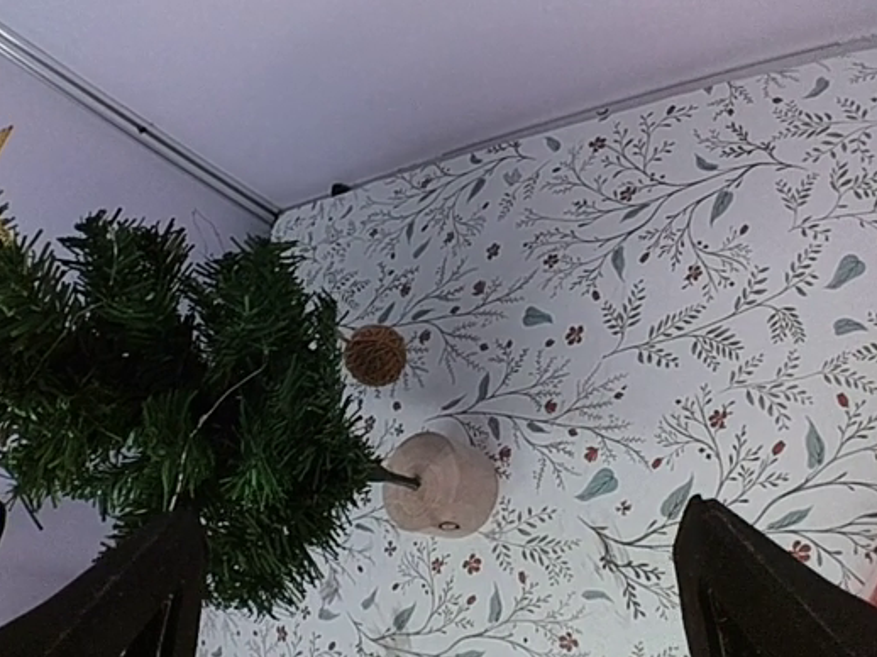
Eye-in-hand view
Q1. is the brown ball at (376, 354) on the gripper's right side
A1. no

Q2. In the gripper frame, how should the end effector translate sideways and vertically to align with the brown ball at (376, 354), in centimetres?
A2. 5 cm left, 20 cm down

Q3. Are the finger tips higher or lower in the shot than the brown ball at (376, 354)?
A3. lower

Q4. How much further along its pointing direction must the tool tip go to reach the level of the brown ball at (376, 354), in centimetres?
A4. 34 cm

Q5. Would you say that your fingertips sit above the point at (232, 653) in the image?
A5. yes

